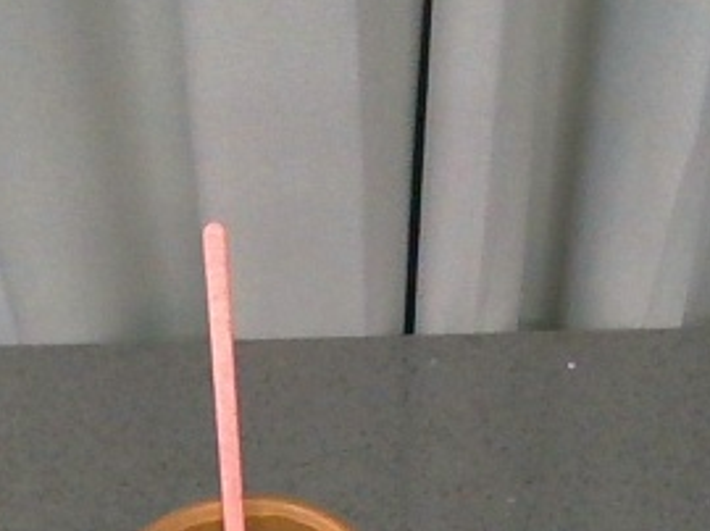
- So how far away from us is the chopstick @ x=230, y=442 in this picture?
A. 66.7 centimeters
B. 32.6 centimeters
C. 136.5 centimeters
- B
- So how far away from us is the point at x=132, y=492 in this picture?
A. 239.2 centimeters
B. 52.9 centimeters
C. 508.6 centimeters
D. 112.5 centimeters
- B
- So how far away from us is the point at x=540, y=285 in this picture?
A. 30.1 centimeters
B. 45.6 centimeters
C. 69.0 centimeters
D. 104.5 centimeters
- C
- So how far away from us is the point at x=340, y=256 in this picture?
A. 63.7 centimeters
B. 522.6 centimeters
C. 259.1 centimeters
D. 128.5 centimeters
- A
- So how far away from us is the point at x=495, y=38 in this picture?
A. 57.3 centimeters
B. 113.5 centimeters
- A
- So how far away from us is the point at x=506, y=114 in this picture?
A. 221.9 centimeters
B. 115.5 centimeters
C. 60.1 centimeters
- C
